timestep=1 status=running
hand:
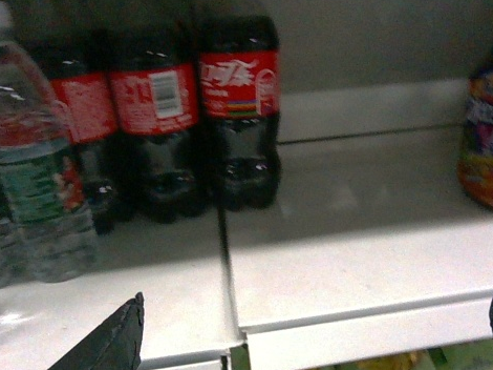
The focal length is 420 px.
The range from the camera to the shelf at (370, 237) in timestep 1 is 38 cm.
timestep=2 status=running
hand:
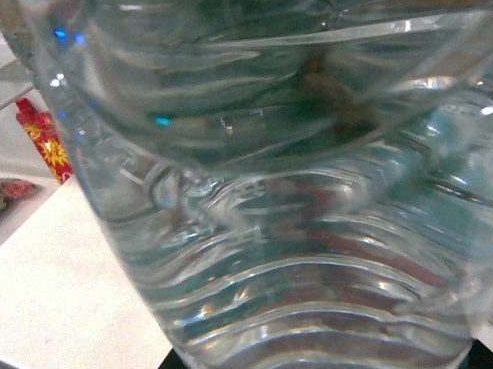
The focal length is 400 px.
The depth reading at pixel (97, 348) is 22 cm.
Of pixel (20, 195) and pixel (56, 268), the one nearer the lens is pixel (56, 268).
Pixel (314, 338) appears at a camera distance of 8 cm.
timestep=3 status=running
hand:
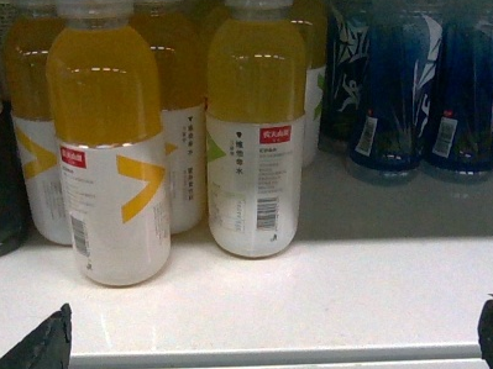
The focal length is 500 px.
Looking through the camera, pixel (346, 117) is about 52 cm away.
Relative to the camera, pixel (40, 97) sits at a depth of 31 cm.
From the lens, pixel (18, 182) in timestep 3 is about 35 cm away.
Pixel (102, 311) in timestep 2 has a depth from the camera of 24 cm.
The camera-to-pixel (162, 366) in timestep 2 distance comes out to 7 cm.
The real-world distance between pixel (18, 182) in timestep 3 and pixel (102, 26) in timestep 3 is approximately 14 cm.
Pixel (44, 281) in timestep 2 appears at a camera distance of 27 cm.
